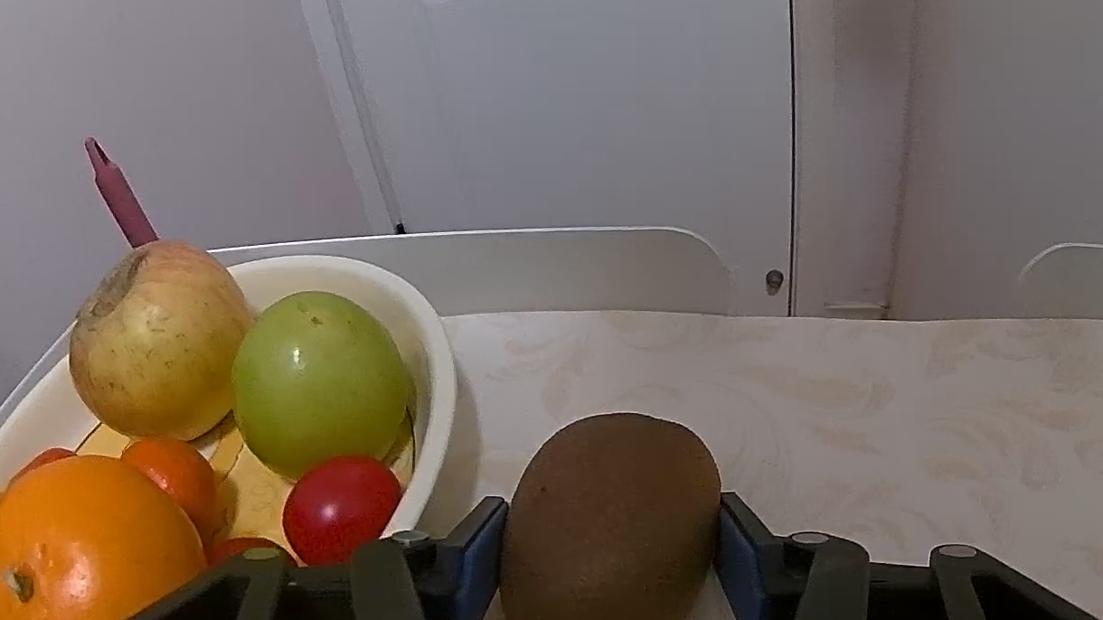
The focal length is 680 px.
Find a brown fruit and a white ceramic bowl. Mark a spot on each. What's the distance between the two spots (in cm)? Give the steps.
Brown fruit: pixel (613, 512), depth ≈ 13.0 cm
White ceramic bowl: pixel (51, 415), depth ≈ 20.4 cm
Offset in the image plane ≈ 23.0 cm
Depth offset = 20.4 - 13.0 = 7.4 cm
Distance = sqrt(offset in the image plane^2 + depth offset^2) = sqrt(23.0^2 + 7.4^2) = 24.2 cm
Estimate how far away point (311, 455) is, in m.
0.17
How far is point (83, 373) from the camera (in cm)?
17.4
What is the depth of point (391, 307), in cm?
21.6
